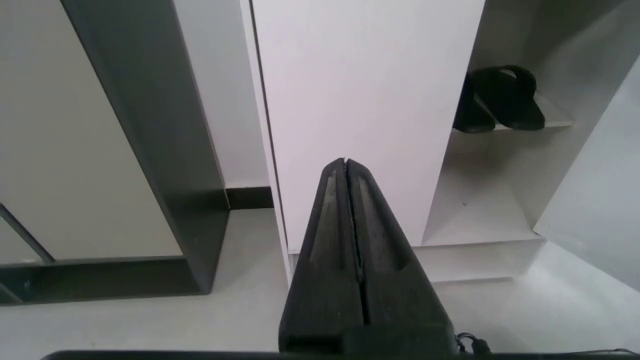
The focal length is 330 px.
> Locate the bottom shelf with one point. It may not be in the frame, in which case answer n/a.
(480, 210)
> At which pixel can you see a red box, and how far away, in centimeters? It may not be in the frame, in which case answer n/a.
n/a
> Guess how far the point at (99, 227) is from the lens. Give it in centimeters.
54.1
> For this image, determine the depth of the point at (167, 303). Give it in centimeters.
67.9
